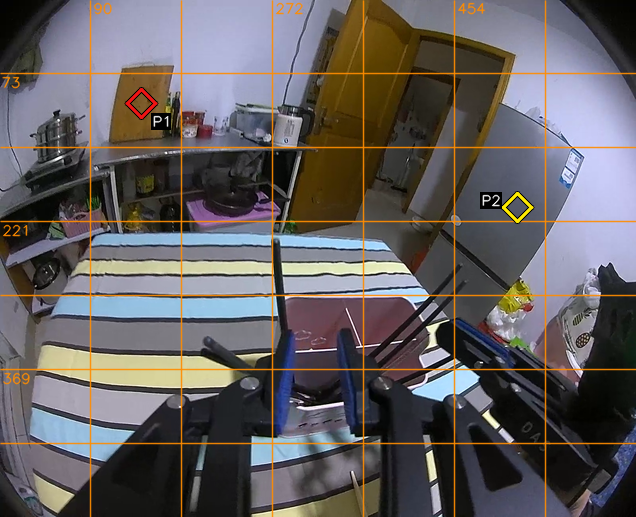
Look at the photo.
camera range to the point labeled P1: 80 centimetres
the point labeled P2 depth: 79 centimetres
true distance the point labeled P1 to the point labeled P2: 191 centimetres
